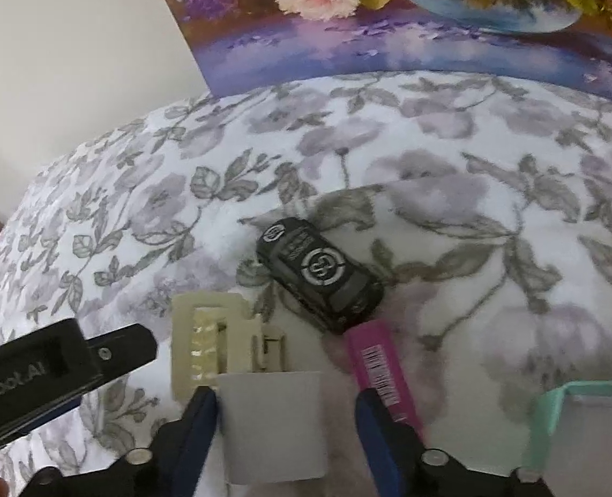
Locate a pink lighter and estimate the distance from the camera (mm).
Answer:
[382,371], 125 mm

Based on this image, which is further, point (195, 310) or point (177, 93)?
point (177, 93)

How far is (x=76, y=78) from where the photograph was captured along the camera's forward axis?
0.372 metres

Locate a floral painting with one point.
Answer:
(411, 10)

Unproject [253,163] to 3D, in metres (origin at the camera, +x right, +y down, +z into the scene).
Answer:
(-0.039, -0.067, 0.246)

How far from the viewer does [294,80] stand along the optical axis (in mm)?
312

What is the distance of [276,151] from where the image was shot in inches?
9.67

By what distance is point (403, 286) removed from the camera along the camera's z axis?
0.154 metres

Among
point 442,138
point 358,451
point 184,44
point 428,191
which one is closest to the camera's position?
point 358,451

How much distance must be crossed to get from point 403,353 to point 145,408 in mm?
143

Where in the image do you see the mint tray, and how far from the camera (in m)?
(545,414), 0.083 m

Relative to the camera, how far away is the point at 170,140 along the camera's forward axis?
0.324m

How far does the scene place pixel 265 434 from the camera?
10.0 centimetres

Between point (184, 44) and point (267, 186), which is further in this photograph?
point (184, 44)

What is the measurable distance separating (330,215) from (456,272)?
0.243 ft

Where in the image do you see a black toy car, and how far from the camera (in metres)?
(320, 275), 0.140 metres

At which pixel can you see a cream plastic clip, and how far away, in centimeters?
[213,345], 13.8 centimeters

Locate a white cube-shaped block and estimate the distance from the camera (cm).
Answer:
(273, 425), 10.2 cm

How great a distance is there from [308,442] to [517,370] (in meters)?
0.095

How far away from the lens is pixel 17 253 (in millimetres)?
346

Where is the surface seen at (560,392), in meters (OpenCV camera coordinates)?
(0.090, 0.044, 0.080)

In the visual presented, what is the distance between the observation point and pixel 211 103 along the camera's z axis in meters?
0.346

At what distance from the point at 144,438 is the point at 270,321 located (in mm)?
99
